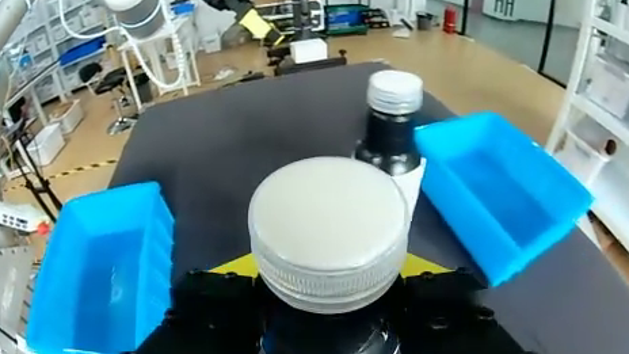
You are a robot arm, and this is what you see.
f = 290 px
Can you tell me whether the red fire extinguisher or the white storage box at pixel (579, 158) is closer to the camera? The white storage box
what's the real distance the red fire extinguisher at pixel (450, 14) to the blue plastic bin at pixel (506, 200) 171.6 inches
